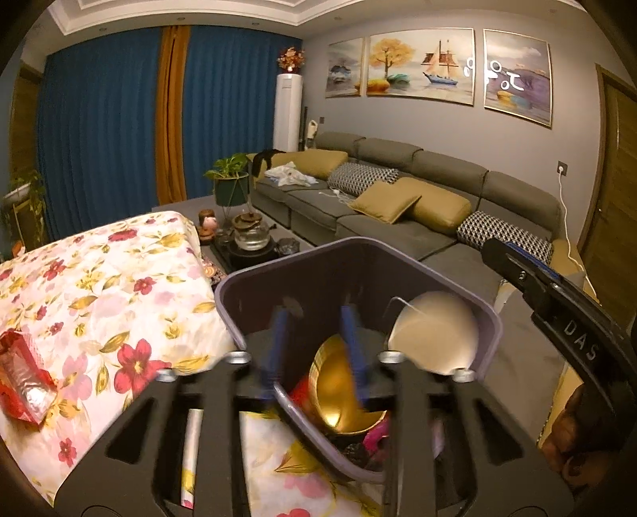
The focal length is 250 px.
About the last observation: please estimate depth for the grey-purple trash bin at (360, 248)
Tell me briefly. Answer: Estimated at 0.33m.
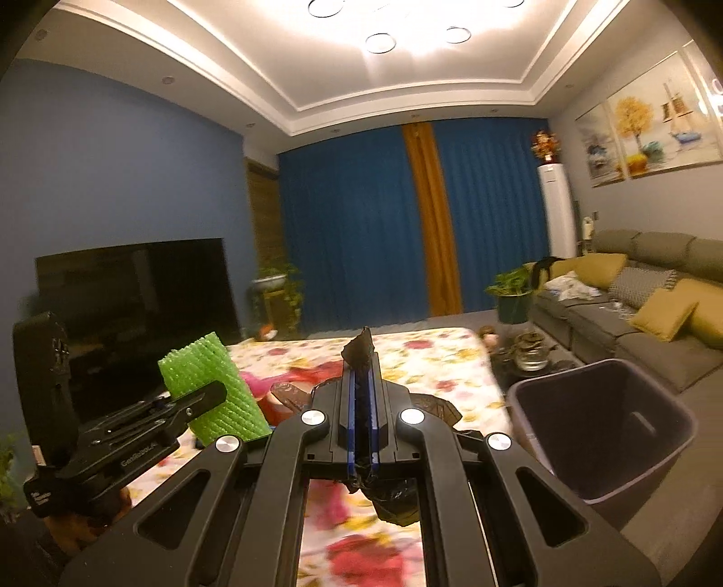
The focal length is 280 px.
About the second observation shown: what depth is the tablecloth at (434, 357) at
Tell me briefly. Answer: Its depth is about 0.63m.
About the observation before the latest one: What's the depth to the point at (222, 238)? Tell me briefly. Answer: 1.00m, roughly.
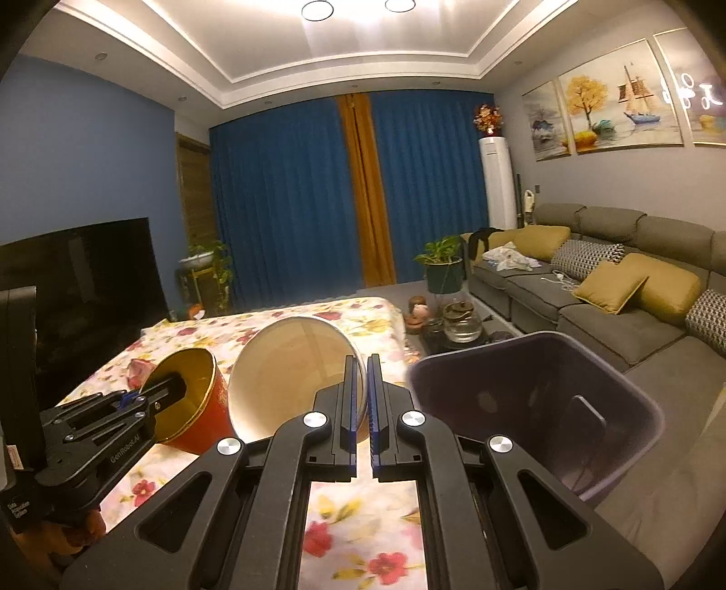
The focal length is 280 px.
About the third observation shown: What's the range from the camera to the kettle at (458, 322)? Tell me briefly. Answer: That's 0.94m.
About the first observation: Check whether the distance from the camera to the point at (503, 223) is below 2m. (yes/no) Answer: Yes
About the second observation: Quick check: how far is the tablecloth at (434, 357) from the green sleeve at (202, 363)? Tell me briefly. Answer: Best guess: 0.55m.
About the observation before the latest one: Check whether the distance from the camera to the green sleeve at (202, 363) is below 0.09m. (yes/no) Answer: No
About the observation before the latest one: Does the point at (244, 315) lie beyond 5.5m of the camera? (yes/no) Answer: No
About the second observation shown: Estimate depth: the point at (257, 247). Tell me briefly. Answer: 2.76m from the camera.
